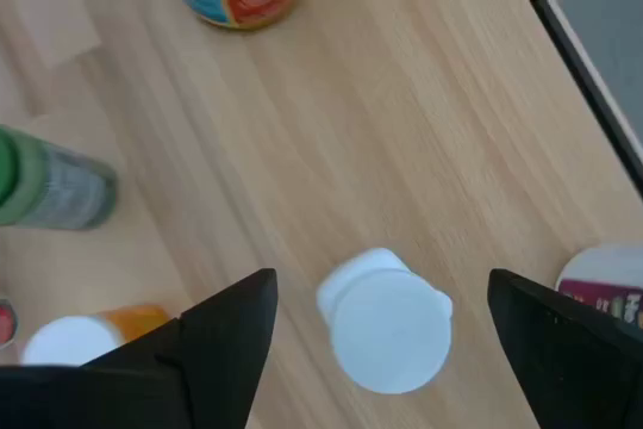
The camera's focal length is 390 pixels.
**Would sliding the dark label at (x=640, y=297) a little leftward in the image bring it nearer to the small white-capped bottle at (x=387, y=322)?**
yes

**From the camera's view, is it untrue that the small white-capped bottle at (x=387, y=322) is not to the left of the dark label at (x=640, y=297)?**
yes

